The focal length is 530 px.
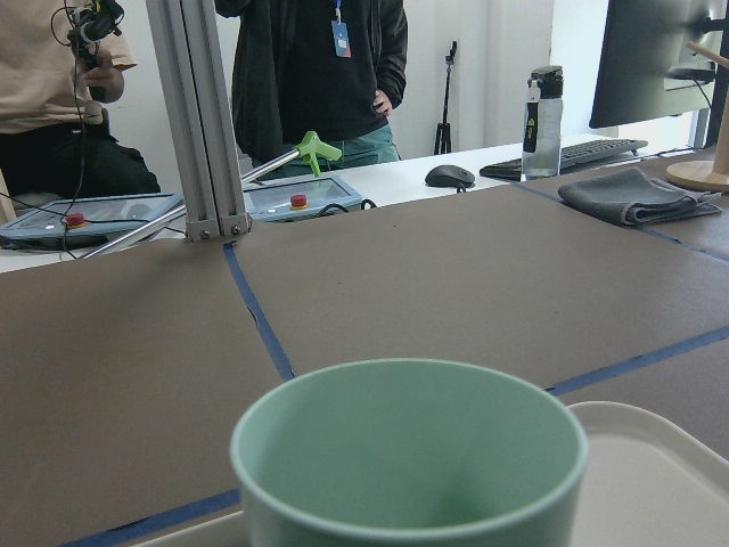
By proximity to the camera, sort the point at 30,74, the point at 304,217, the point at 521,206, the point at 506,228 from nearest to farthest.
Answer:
the point at 506,228
the point at 521,206
the point at 304,217
the point at 30,74

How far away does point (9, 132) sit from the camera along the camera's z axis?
4.548 feet

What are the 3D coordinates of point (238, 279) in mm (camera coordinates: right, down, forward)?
(-118, 3, 492)

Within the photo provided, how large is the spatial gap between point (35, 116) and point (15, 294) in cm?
114.4

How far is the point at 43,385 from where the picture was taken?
35.0 centimetres

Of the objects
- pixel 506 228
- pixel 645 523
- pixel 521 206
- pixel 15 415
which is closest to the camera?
pixel 645 523

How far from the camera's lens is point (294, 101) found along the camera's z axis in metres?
1.445

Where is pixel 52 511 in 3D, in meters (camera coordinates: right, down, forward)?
(-0.149, 0.112, 0.251)

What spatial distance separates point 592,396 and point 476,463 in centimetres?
16.0

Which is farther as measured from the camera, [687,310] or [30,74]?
[30,74]

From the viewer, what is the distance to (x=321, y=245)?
563 millimetres

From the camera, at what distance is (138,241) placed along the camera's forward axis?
2.846 ft

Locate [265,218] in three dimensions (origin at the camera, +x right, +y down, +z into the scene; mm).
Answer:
(-173, -102, 921)

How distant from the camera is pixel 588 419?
274mm

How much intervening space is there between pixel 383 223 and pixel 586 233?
0.723 ft

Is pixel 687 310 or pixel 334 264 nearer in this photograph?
pixel 687 310

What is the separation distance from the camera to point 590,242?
0.529 m

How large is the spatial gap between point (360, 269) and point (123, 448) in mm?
265

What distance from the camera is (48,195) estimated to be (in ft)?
4.670

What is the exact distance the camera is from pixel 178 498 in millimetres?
253

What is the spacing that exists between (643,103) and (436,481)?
3.304 ft

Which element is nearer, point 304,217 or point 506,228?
point 506,228

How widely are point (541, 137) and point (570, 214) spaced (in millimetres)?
402
